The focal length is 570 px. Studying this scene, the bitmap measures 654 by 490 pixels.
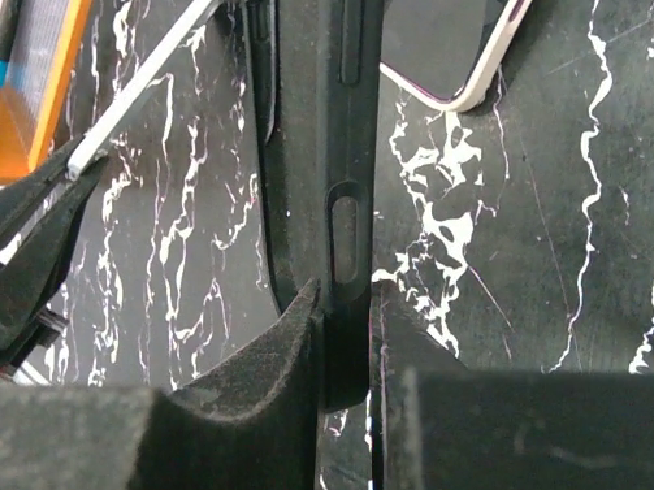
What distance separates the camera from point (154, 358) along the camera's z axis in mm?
455

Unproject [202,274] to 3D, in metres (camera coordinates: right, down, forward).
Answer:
(-0.084, 0.020, 0.398)

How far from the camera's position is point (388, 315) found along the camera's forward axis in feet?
0.363

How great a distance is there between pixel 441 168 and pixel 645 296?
3.95 inches

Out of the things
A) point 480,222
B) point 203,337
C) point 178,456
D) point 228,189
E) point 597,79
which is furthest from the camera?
point 203,337

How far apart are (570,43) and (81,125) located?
0.468 metres

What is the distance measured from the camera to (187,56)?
40.1cm

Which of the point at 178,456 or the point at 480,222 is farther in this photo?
the point at 480,222

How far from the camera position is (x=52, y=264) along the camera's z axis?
0.894ft

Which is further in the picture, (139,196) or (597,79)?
(139,196)

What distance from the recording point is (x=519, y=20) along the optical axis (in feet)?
0.691

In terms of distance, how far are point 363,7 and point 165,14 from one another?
0.376 m

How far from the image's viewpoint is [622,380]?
3.3cm

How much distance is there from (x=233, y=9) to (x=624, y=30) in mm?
248

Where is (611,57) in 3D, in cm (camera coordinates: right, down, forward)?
(10.3, -6.7, 19.1)

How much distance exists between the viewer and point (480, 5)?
0.709ft

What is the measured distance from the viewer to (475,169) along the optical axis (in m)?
0.235
